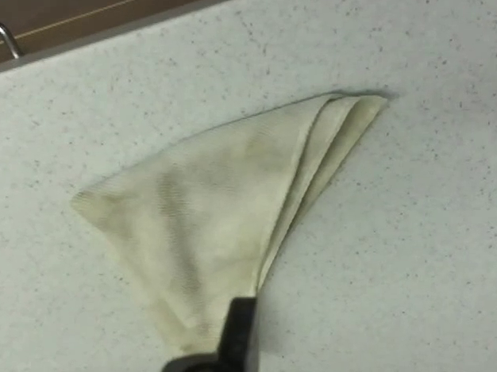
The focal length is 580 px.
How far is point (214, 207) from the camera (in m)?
0.388
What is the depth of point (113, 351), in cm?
48.3
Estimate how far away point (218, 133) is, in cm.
36.2
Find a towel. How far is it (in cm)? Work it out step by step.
Location: (197, 211)
Endpoints: (129, 283), (378, 112)
Size in the image = √((378 - 129)² + (283 - 112)²) = 302 px
Actual size ≈ 21.8 cm
Distance from the camera = focal length × actual size / size in the image = 580 × 21.8 / 302 = 41.9 cm
